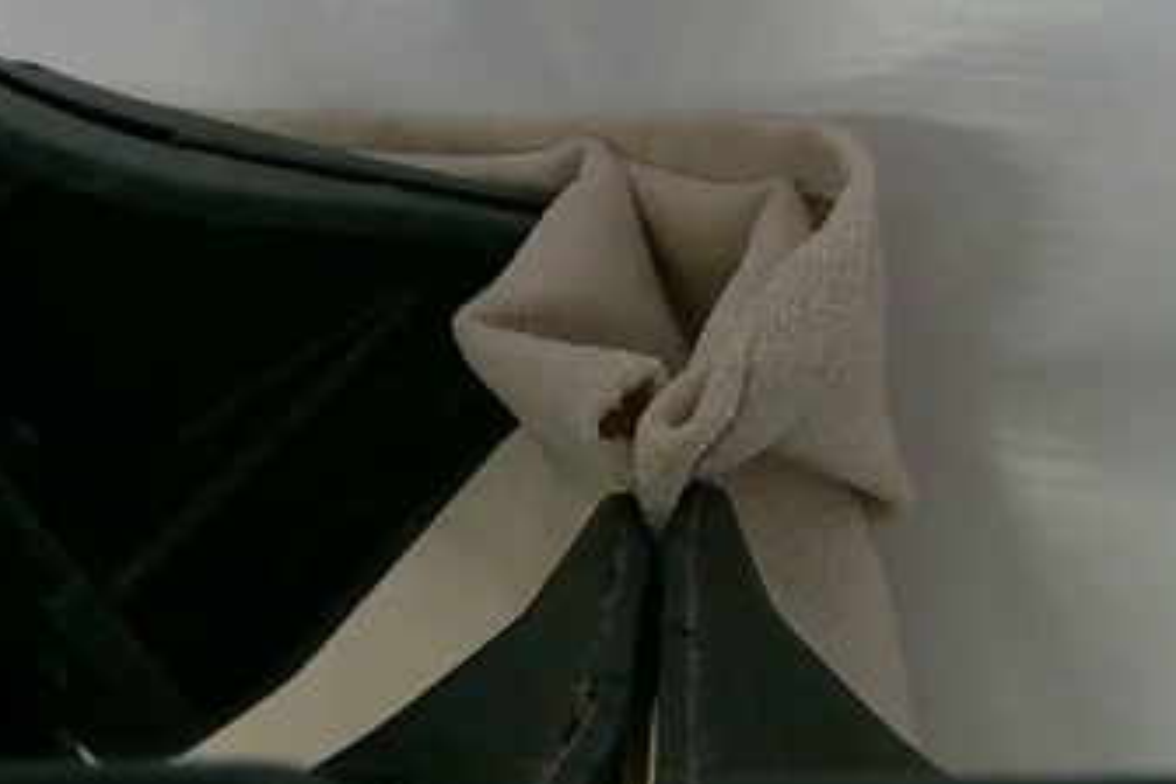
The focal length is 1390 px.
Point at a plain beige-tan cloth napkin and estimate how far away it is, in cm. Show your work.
Pixel: (761, 393)
Edge pixels: (548, 457), (873, 181)
Size in the image = √((873 − 548)² + (457 − 181)²) = 426 px
True size ≈ 4.8 cm
Distance from the camera = focal length × true size ÷ size in the image = 1390 × 4.8 ÷ 426 = 15.7 cm
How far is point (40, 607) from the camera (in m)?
0.123
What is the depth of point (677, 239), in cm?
17.5
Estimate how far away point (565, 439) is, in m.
0.152
